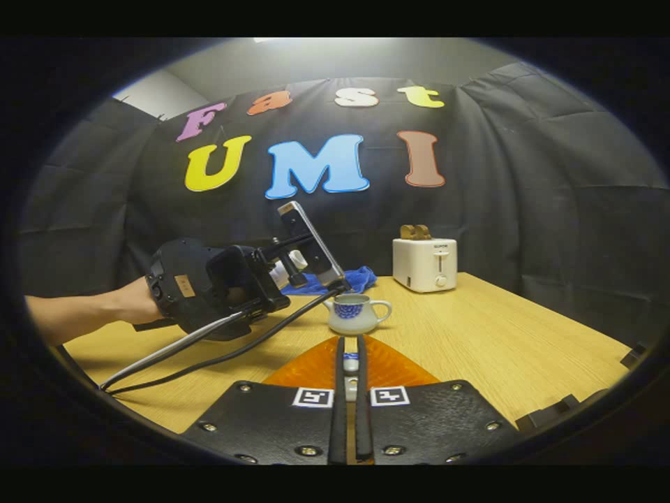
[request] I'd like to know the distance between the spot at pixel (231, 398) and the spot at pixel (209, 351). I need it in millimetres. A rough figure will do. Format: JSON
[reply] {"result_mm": 259}
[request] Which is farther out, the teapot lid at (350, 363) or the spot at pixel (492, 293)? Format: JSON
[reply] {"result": "spot at pixel (492, 293)"}
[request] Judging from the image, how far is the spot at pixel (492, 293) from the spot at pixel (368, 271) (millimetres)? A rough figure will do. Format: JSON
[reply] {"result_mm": 357}
